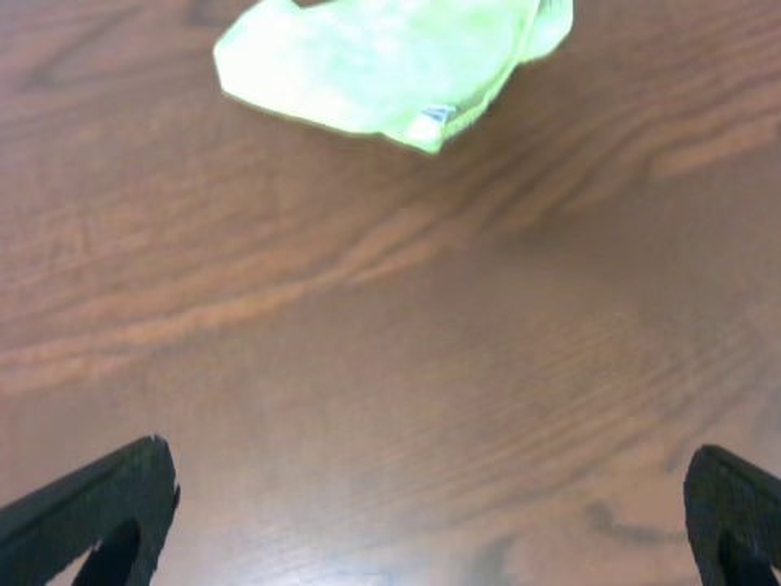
> tool tip to the lime-green cloth near (391, 67), distance please
34.5 cm
